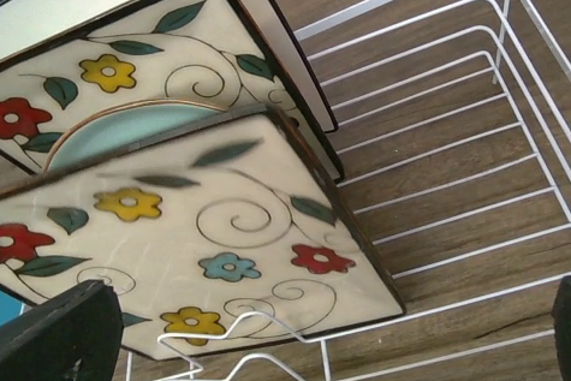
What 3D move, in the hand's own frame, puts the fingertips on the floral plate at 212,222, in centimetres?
6.7 centimetres left, 7.8 centimetres down and 14.0 centimetres forward
